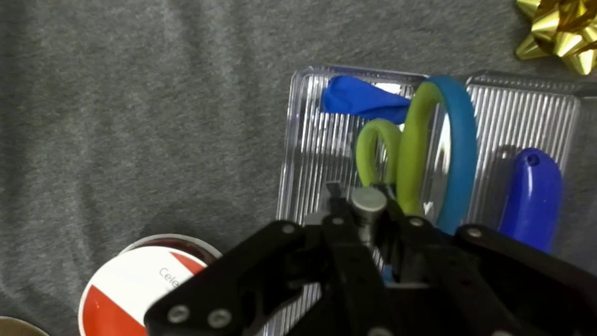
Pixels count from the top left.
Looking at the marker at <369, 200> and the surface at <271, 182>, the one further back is the surface at <271, 182>.
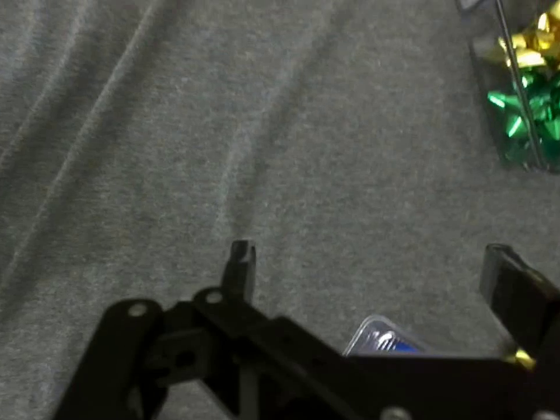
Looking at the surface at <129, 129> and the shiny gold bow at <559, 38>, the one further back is the surface at <129, 129>.
